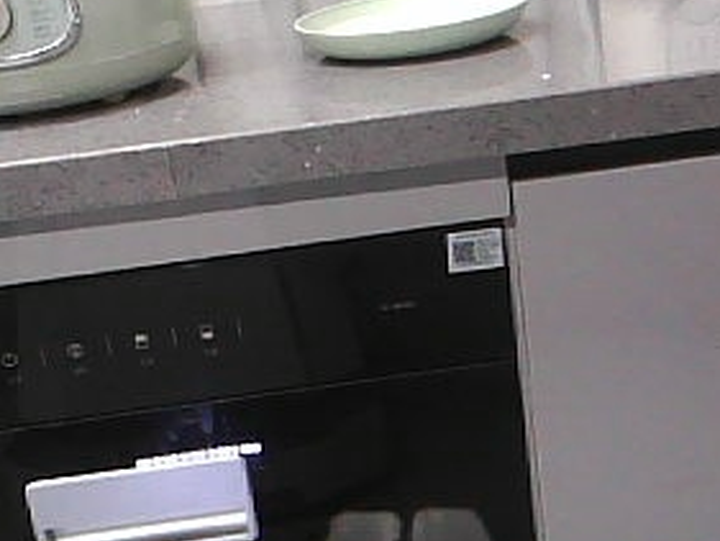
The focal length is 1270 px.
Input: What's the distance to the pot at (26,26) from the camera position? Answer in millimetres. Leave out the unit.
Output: 926
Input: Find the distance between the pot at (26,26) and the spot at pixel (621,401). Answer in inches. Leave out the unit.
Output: 20.2
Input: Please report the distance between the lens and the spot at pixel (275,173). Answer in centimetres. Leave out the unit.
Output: 86.6
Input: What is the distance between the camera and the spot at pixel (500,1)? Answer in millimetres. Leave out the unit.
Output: 1086
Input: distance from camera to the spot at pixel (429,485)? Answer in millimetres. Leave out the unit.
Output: 974
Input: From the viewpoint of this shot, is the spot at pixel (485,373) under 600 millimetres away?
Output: No
